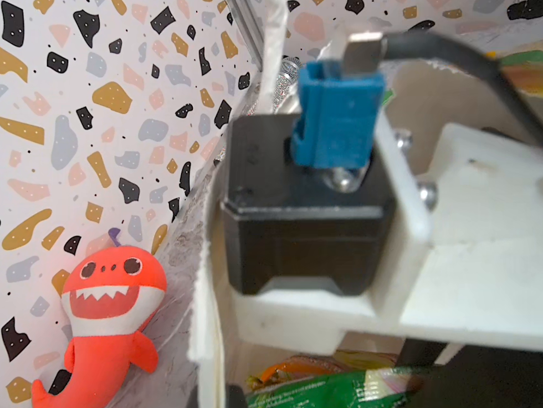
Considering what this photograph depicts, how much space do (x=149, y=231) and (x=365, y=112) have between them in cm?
54.9

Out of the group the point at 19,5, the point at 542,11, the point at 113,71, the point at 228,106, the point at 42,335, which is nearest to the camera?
the point at 19,5

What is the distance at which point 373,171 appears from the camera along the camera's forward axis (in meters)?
0.078

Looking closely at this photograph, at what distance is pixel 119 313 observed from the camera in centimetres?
40.9

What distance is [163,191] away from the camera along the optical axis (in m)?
0.595

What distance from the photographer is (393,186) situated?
0.247ft

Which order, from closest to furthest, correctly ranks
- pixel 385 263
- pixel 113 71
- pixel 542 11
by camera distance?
pixel 385 263
pixel 113 71
pixel 542 11

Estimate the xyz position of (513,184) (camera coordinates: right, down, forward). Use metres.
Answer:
(0.061, -0.005, 0.105)

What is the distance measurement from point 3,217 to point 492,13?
738 mm

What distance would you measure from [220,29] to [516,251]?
2.292ft

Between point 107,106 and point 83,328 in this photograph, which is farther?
point 107,106

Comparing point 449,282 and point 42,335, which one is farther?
point 42,335

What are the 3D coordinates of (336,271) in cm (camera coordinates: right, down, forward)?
(1.3, 1.3, 7.9)

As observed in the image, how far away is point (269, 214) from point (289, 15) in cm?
73.2

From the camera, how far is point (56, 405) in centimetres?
39.3

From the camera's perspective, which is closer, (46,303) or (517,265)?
(517,265)

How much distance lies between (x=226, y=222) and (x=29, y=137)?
44.9 centimetres

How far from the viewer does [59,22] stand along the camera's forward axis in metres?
0.436

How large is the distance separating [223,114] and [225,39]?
0.445 feet

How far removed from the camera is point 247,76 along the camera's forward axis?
0.773 meters

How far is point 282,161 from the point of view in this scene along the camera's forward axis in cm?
8.1

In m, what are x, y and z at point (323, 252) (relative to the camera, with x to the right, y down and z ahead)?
(0.010, 0.009, 0.076)

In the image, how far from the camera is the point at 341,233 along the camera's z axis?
0.242 ft
